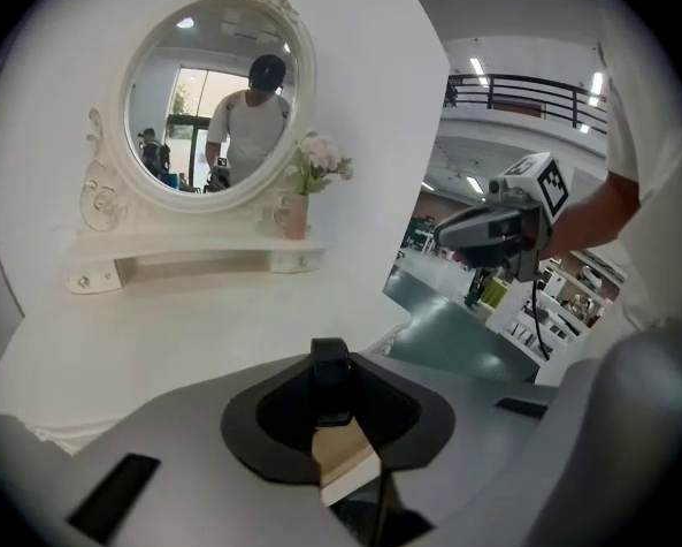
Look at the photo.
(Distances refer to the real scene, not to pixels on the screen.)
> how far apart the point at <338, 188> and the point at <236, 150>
Around 36.3 centimetres.
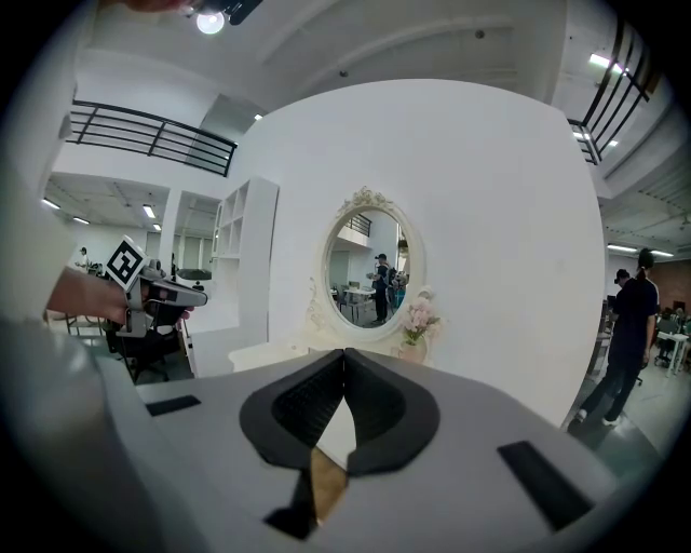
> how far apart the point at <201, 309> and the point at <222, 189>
Around 232.5 centimetres.
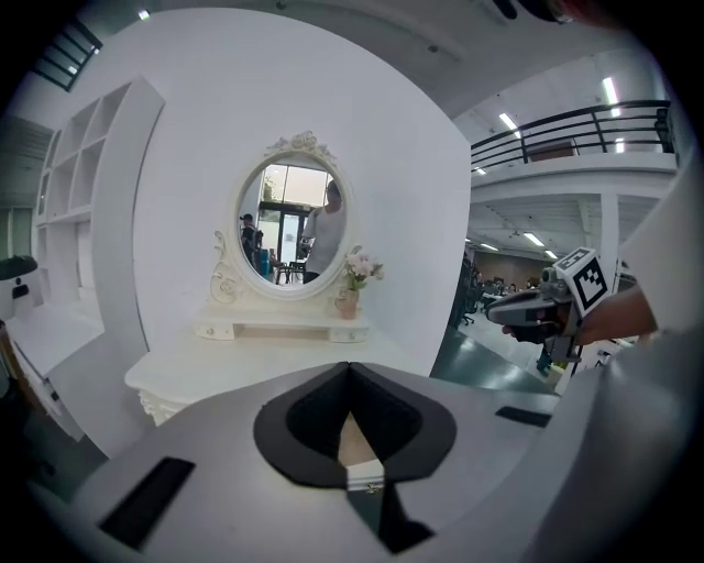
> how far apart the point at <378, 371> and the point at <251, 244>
Around 72.4 centimetres.
